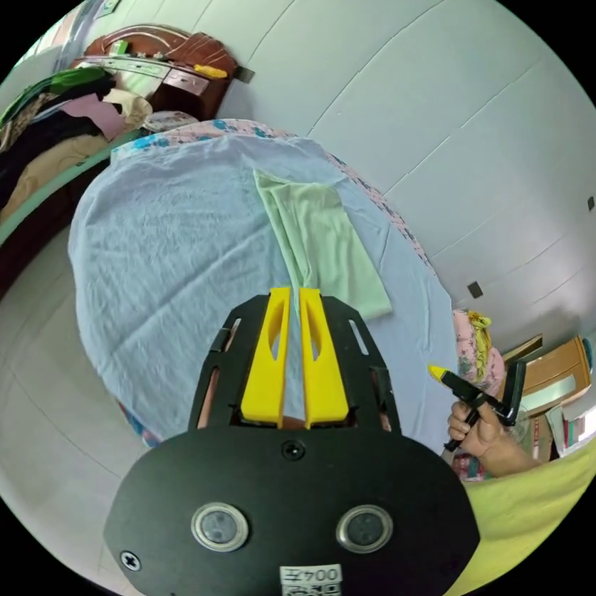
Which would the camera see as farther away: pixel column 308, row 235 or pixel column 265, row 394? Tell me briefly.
It's pixel column 308, row 235.
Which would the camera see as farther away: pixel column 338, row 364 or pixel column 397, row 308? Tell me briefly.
It's pixel column 397, row 308.
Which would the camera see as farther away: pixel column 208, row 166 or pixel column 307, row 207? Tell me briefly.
It's pixel column 307, row 207.
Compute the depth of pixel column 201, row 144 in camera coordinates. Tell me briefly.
It's about 36.2 centimetres away.
